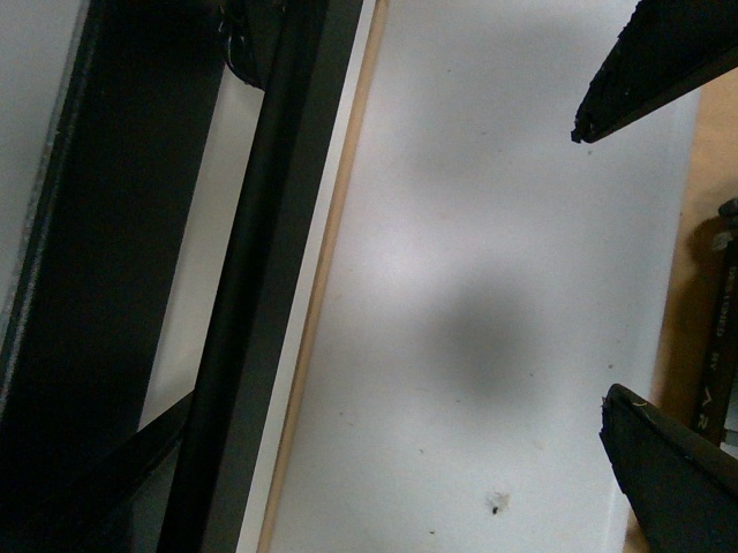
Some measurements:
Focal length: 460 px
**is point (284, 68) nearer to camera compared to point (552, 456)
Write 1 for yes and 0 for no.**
1

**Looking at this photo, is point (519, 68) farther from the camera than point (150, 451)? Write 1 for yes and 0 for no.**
1

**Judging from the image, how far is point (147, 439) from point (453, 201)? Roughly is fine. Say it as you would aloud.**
Seven inches

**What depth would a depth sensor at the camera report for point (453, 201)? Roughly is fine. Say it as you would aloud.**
Nine inches

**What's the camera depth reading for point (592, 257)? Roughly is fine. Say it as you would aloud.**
Eight inches

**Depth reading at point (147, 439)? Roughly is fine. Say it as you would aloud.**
Three inches

